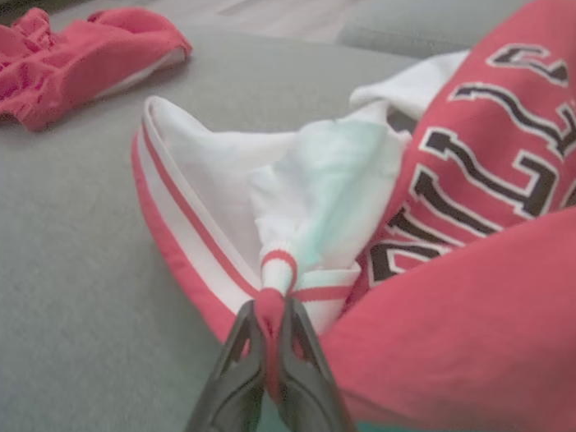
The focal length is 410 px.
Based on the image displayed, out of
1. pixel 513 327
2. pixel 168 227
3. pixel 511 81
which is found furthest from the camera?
pixel 511 81

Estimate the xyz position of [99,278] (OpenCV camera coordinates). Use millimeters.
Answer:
(-91, 30, 189)

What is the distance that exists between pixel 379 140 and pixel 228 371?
0.352 feet

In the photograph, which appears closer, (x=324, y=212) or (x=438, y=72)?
(x=324, y=212)

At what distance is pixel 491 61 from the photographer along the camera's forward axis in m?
0.193

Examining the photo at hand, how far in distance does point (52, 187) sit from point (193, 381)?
167 mm

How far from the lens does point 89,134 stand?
288mm

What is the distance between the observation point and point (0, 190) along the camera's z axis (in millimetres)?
251

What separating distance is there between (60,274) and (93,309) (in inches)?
1.28

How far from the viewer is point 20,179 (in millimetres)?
257

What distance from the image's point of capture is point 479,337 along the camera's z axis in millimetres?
101

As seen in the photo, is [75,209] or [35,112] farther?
[35,112]

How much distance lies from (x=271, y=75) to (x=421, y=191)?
0.222 m

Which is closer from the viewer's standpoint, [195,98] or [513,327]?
[513,327]

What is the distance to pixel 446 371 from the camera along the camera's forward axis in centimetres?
9.8

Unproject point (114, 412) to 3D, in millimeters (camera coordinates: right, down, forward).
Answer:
(-67, 75, 143)

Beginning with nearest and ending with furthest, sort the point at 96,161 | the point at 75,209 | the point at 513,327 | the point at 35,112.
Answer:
the point at 513,327 < the point at 75,209 < the point at 96,161 < the point at 35,112

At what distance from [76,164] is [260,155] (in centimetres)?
15.9

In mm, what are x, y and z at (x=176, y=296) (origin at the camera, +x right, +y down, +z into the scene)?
(-50, 36, 177)

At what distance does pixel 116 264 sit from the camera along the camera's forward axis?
0.638 ft

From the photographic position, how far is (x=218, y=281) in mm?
135

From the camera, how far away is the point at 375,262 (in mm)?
141

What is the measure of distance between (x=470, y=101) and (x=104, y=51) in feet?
0.846
